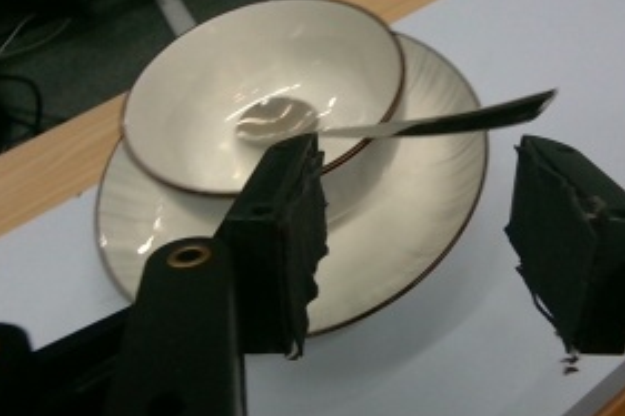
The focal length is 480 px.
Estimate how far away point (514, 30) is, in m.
0.299
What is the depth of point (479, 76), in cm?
27.9
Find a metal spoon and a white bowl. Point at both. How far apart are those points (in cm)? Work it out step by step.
Metal spoon: pixel (281, 119), depth ≈ 23.1 cm
White bowl: pixel (305, 50), depth ≈ 23.2 cm
Gap across the image ≈ 3.5 cm
Depth gap = 23.2 - 23.1 = 0.1 cm
Total distance = √(gap across the image² + depth gap²) = √(3.5² + 0.1²) = 3.5 cm
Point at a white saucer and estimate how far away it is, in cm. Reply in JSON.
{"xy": [394, 236], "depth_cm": 21.2}
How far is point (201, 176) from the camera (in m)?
0.211
